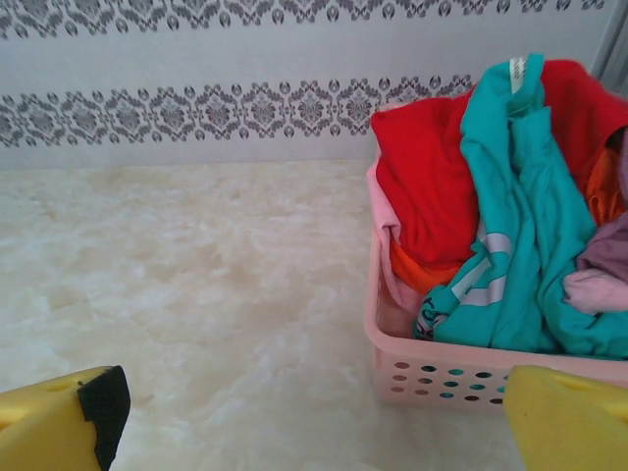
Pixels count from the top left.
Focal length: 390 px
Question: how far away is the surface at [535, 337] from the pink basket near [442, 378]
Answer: 6.5 cm

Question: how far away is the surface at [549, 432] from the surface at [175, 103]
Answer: 50.8 cm

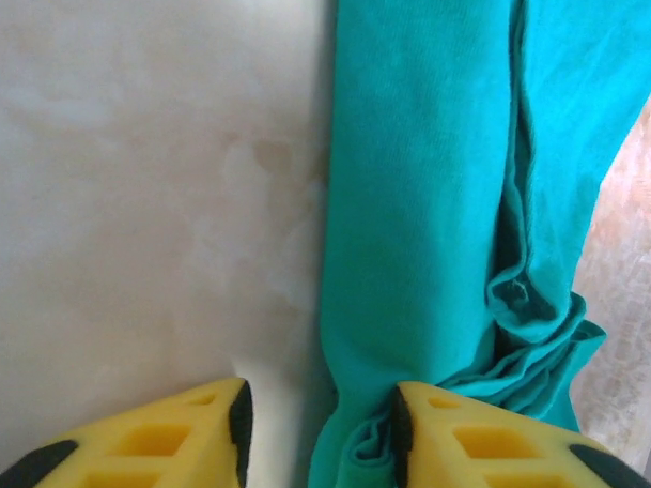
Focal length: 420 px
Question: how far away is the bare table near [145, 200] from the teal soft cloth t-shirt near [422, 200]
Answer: 6.0 cm

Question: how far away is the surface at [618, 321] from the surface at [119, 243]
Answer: 34.6 cm

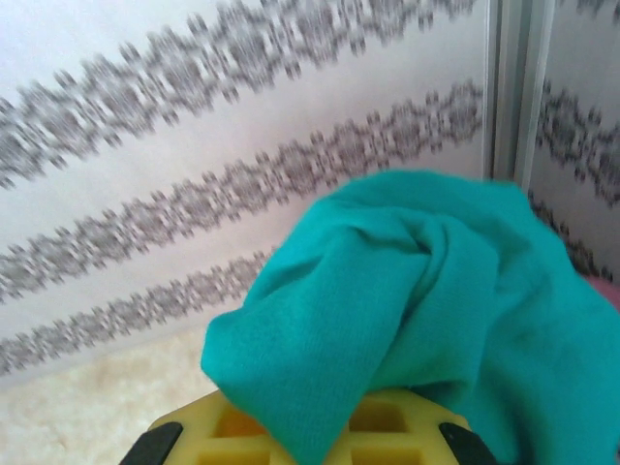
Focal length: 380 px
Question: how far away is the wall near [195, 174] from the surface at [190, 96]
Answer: 8.4 cm

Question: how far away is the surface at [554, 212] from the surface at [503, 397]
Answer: 37.2 cm

